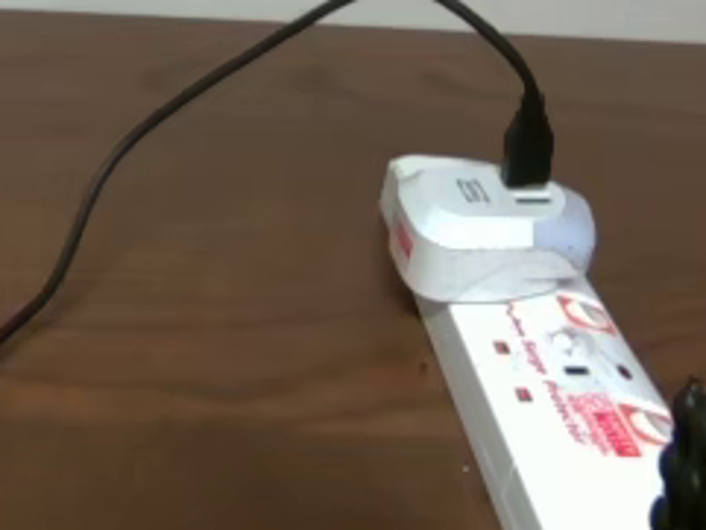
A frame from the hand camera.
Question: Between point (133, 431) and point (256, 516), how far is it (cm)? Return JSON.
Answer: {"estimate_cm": 5.1}

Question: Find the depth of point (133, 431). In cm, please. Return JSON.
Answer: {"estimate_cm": 31.8}

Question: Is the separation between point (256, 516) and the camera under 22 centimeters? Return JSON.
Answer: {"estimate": false}

